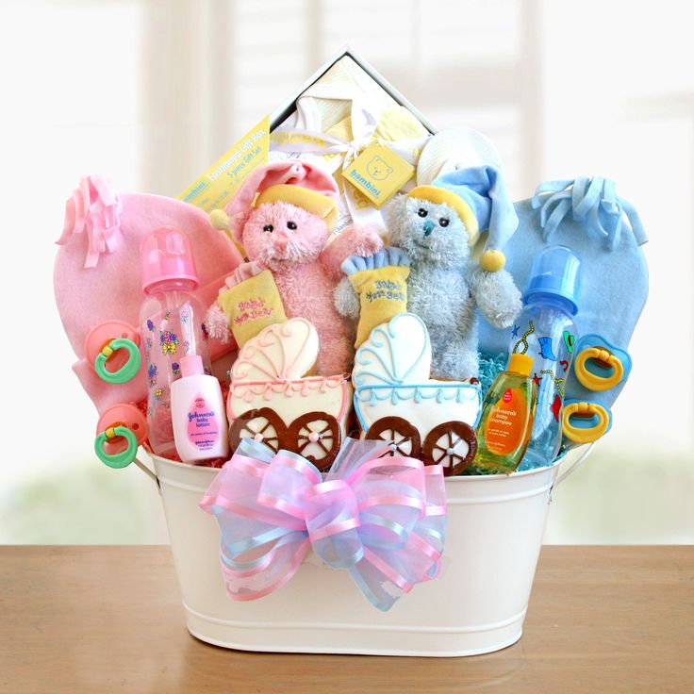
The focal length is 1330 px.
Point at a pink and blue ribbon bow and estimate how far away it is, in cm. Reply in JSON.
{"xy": [328, 520], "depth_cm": 99.3}
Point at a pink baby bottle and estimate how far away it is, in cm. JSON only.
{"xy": [168, 324], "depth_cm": 113.2}
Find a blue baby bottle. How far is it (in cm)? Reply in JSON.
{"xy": [549, 345], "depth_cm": 110.8}
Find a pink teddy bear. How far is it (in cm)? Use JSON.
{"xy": [297, 250], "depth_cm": 111.4}
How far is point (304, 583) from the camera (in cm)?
105.6
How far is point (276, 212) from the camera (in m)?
1.118
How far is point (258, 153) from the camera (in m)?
1.215
